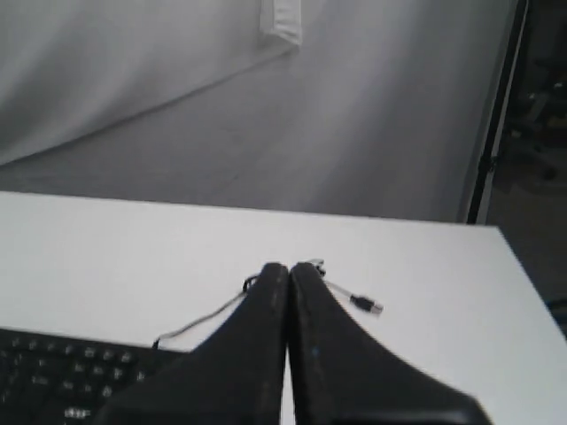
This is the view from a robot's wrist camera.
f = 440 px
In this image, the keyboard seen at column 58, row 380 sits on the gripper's left.
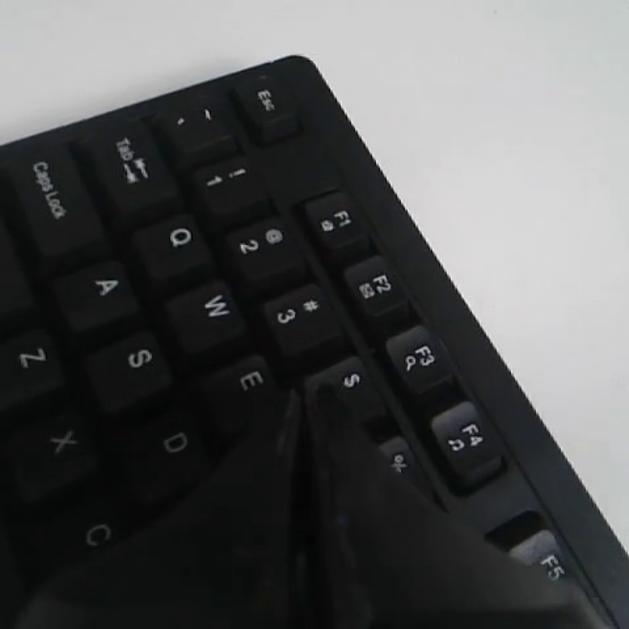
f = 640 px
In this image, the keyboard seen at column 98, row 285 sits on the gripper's left.
